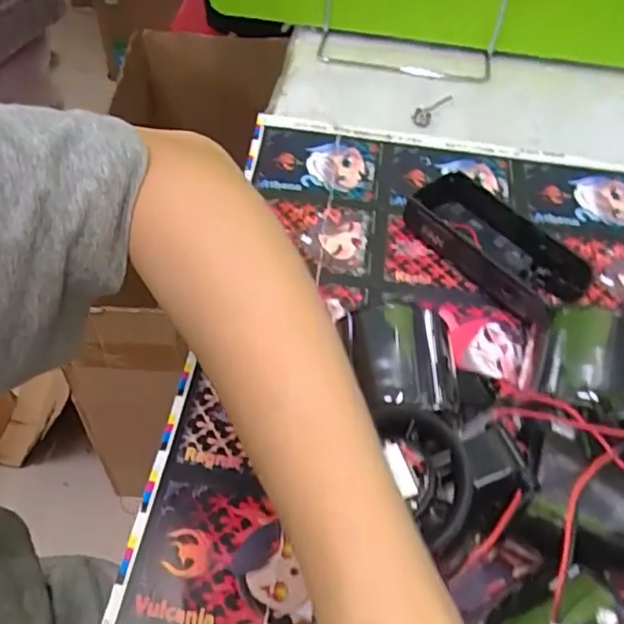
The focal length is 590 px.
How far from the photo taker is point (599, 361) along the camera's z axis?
0.920 ft

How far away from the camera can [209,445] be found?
0.930 ft

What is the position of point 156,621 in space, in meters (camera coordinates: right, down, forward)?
(-0.062, 0.123, 0.236)

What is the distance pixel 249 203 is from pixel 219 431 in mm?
123

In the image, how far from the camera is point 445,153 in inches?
16.63

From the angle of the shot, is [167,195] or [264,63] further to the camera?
[264,63]

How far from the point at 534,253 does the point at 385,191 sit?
10.2 centimetres

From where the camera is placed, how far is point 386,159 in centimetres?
41.5

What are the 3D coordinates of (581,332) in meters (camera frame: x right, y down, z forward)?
(0.124, 0.009, 0.282)

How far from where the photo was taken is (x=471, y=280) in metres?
0.357

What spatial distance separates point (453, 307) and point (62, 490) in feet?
2.872

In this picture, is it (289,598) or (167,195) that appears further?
(289,598)

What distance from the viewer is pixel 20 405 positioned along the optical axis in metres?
1.031

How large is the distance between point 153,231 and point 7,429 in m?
0.980

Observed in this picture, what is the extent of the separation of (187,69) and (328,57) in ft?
2.183

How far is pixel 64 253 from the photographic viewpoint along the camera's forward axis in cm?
20.9

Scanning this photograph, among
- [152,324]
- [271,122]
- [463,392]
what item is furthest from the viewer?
[152,324]

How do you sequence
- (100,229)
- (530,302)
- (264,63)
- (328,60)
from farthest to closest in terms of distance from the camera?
(264,63) > (328,60) > (530,302) > (100,229)

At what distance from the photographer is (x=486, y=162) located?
1.371 ft

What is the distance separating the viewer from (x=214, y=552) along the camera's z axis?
254 millimetres

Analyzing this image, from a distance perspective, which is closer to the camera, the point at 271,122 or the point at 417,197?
the point at 417,197

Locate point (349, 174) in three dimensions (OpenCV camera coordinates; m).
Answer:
(0.026, -0.096, 0.410)
